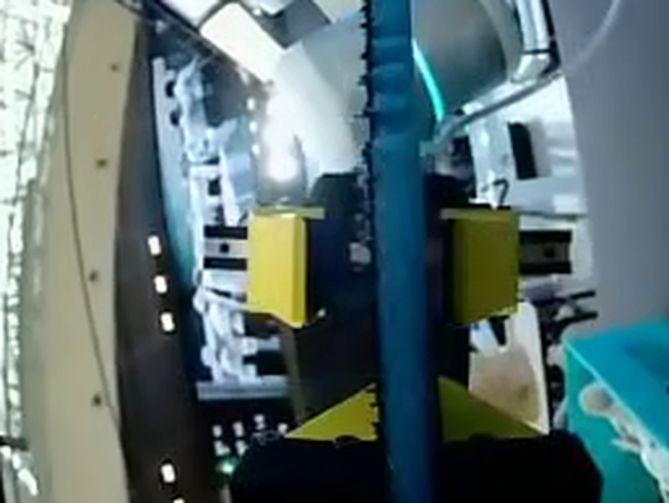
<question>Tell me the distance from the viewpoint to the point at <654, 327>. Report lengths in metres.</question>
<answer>Around 0.59 m.</answer>
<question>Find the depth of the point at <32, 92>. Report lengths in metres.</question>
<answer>It's roughly 4.96 m from the lens.</answer>
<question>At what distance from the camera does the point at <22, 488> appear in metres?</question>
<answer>Estimated at 4.72 m.</answer>
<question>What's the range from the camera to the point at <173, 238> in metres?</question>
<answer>That's 6.49 m.</answer>
